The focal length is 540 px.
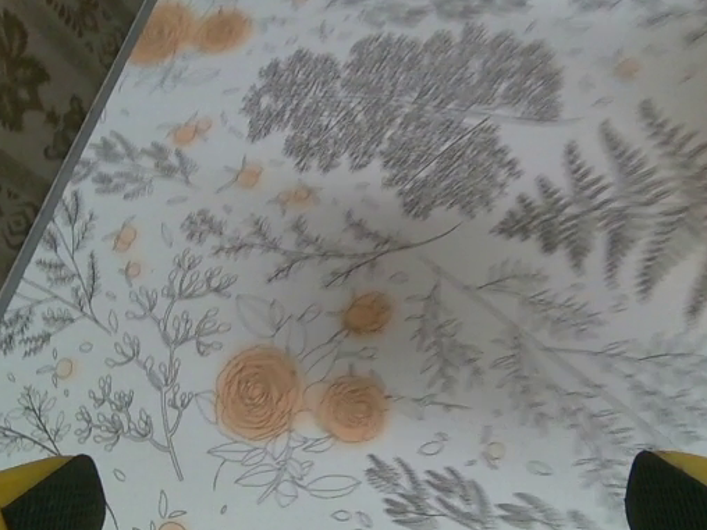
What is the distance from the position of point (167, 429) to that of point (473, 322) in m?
0.137

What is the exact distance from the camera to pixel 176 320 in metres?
0.246

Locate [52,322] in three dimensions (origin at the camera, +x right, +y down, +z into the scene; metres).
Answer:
(-0.146, 0.028, 0.260)

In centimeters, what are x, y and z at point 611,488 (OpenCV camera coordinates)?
(9.1, 7.9, 18.7)

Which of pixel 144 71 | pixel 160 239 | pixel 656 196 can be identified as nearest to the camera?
pixel 656 196

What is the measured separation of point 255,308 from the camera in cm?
24.0

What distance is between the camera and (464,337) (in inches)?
8.54

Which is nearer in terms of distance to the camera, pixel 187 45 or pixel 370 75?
pixel 370 75

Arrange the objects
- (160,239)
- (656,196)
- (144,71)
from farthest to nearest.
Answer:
(144,71) → (160,239) → (656,196)

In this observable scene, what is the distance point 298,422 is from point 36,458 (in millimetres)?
122

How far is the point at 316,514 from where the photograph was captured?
0.670 feet

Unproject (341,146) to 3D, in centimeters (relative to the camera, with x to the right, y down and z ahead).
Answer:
(-0.6, -5.7, 26.2)

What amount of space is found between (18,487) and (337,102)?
0.753ft

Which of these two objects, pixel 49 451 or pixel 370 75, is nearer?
pixel 49 451

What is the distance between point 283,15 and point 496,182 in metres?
0.156

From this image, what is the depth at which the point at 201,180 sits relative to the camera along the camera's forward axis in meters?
0.272

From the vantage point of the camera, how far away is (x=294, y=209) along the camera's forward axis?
255mm

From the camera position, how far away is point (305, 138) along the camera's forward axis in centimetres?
26.8

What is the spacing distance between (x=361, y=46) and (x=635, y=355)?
0.641 ft

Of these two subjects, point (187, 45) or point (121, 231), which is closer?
point (121, 231)

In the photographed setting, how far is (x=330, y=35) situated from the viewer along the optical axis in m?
0.289

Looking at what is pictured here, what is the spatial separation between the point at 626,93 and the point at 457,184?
0.280 feet

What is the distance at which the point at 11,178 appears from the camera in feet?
1.082
